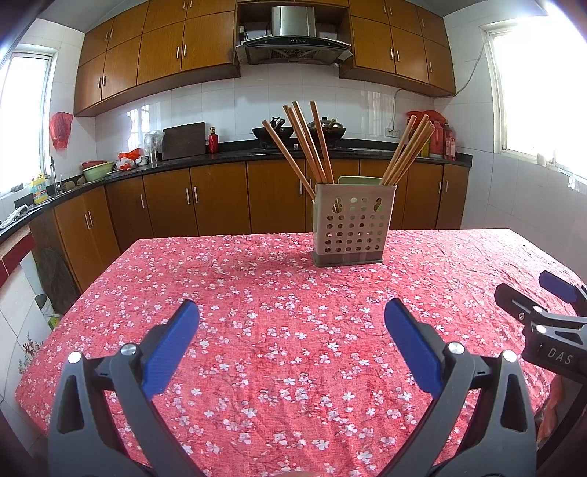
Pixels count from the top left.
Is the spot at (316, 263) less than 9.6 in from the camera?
Nope
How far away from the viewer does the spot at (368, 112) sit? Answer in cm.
176.7 cm
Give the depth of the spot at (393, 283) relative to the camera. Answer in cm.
32.5 cm
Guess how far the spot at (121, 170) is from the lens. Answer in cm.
146.8 cm
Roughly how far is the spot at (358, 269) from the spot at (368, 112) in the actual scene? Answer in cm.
195.4 cm
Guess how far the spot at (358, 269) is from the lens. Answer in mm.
367 mm
